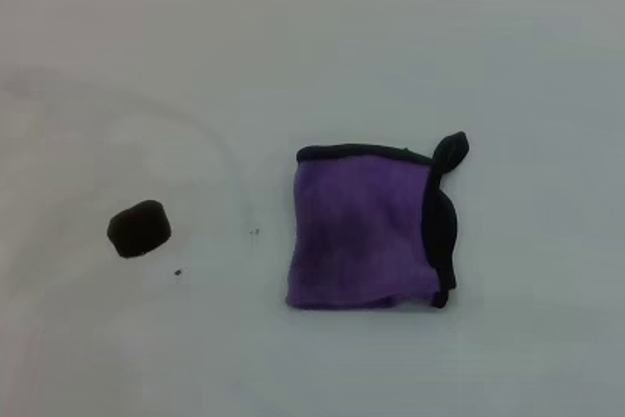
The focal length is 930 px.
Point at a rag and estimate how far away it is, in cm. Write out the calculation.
Position in the image: (362, 231)
Opposite edges: (295, 220), (457, 220)
Span in the image = 457 − 295 = 162 px
True span ≈ 10.4 cm
Distance = focal length × true span / span in the image = 930 × 10.4 / 162 = 59.7 cm
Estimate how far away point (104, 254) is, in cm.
59.3
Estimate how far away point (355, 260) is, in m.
0.575
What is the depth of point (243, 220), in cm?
60.5
